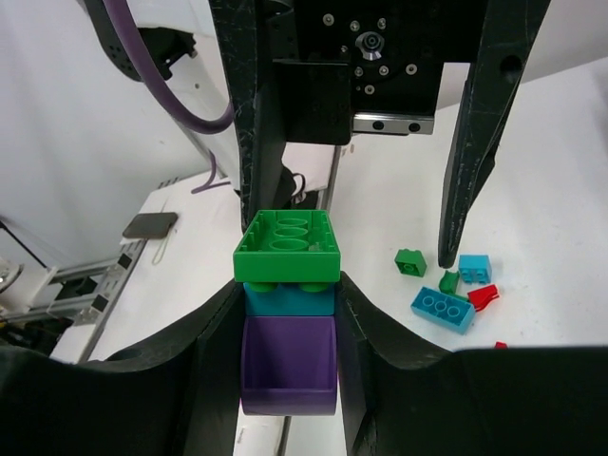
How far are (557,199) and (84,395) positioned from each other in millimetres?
556

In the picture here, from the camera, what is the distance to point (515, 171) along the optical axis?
53.4 centimetres

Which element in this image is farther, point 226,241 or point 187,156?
point 187,156

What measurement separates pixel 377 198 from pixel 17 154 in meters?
1.162

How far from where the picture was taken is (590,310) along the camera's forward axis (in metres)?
0.375

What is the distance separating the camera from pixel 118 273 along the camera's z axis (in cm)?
91.8

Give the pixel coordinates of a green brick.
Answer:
(286,246)

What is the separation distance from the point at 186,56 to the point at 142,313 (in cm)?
51.9

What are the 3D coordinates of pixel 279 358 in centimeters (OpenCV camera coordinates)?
(-0.9, 4.2, 12.5)

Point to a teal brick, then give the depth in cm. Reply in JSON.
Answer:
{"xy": [442, 311], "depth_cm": 42.6}

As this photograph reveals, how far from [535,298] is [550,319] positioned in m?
0.028

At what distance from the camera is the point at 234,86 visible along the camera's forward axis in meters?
0.165

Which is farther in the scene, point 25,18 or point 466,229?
point 25,18

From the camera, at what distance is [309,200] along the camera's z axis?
0.716 meters

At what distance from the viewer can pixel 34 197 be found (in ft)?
4.318

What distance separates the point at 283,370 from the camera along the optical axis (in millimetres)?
124

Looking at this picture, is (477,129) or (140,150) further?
(140,150)

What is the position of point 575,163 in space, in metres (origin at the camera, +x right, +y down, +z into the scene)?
(0.359, -0.089, 0.495)

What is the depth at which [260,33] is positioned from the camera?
0.522 feet
